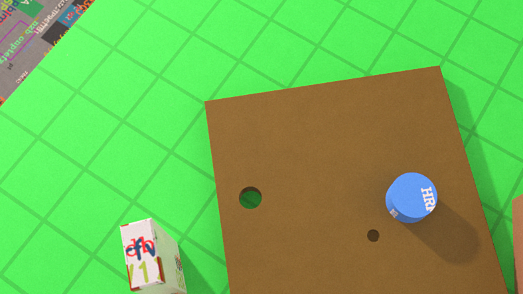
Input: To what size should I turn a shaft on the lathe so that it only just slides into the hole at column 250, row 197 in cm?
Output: 1.2 centimeters.
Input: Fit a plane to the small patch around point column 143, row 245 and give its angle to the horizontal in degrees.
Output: 0 deg.
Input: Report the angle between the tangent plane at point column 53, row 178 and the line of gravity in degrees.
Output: 90 deg.
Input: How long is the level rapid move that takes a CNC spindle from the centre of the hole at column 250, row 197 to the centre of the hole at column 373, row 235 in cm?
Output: 6.5 centimeters.
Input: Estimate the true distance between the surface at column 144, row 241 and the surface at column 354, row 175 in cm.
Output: 11.6 centimeters.
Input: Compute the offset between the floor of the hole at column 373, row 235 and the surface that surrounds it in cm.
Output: 0.3 centimeters.
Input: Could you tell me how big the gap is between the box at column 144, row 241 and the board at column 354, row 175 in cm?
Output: 2.1 centimeters.
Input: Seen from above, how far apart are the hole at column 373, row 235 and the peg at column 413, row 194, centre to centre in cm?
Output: 2.6 centimeters.
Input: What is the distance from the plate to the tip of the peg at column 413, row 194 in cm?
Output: 1.3 centimeters.
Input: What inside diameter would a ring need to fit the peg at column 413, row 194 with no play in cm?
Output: 2.3 centimeters.
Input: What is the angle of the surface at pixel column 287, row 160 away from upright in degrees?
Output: 90 deg.
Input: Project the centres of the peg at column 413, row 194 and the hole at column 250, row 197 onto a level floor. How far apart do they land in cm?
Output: 8.0 centimeters.
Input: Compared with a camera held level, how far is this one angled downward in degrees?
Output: 71 deg.
